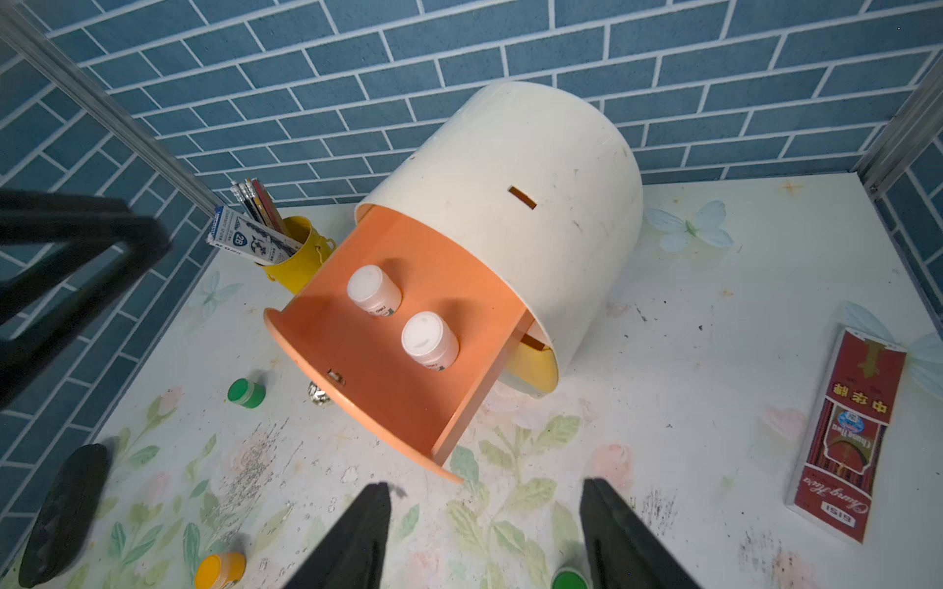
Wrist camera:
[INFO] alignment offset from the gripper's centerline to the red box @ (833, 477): Right by 32.6 cm / down by 17.9 cm
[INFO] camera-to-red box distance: 30.2 cm
